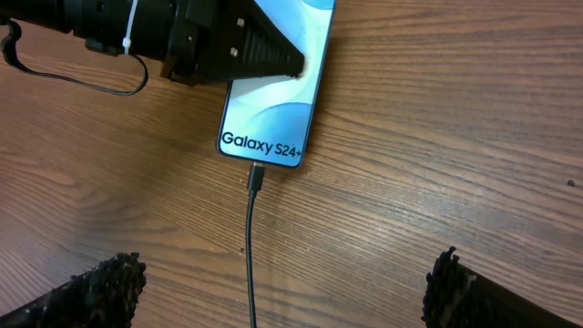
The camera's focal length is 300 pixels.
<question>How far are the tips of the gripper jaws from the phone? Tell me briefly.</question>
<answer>It's 16.7 centimetres.</answer>
